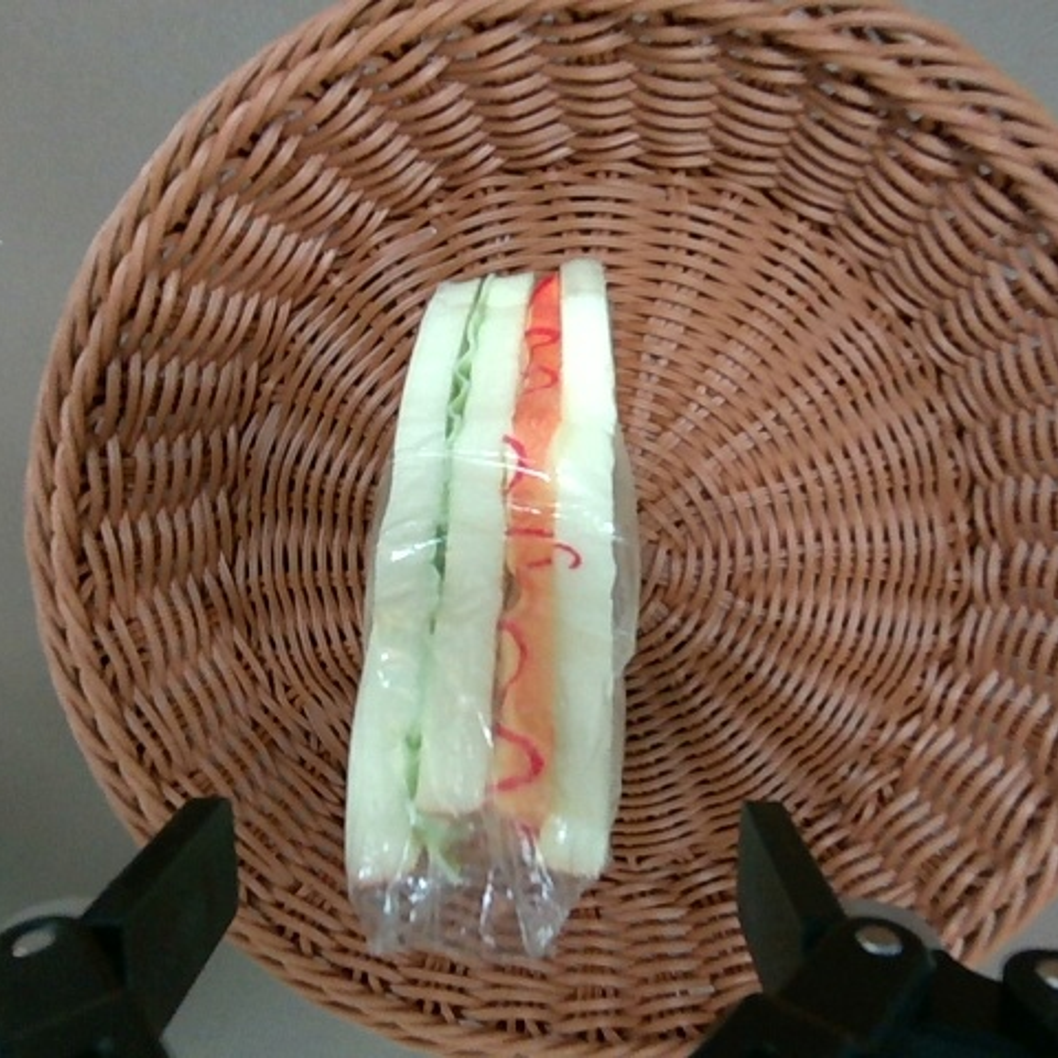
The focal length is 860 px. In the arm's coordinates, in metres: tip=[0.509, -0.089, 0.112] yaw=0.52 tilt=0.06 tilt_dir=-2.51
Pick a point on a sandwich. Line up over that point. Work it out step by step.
Sandwich: at (497, 629)
Where the gripper would land: (493, 814)
Gap right in the picture ≈ 0.000 m
Gap up in the picture ≈ 0.034 m
Picture right, in the arm's axes = (cos(yaw), sin(yaw)) = (cos(0.52), sin(0.52)) = (0.868, 0.497)
Picture up, in the arm's axes = (-sin(yaw), cos(yaw)) = (-0.497, 0.868)
Move = gap right × picture right + gap up × picture up = 0.000 × (0.868, 0.497) + 0.034 × (-0.497, 0.868) = (-0.017, 0.030) m
New position = tip + move = (0.509, -0.089) + (-0.017, 0.030) = (0.492, -0.059) m
Distance to move = √((-0.017)² + 0.030²) = 0.034 m
Lined up before the move (within 0.02 m)? 0.034 ≥ 0.02, so no
